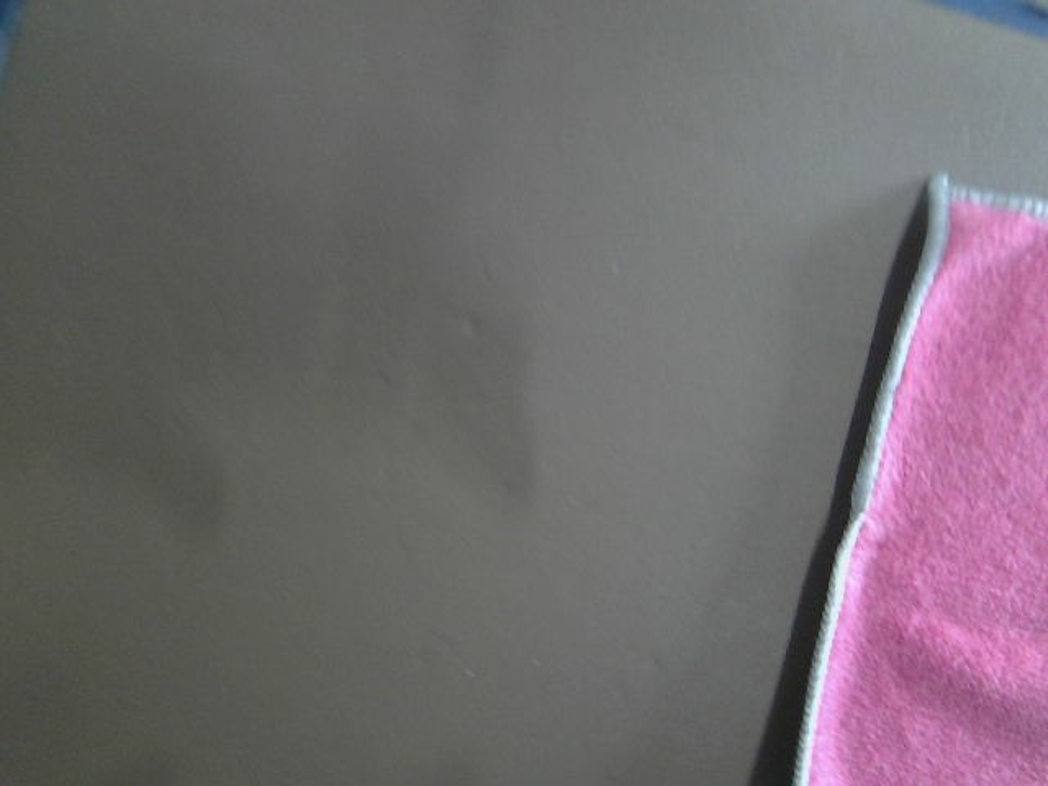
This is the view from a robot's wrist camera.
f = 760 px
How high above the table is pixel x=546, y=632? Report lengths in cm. around 0.0 cm
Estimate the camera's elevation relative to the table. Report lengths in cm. around 22.7 cm
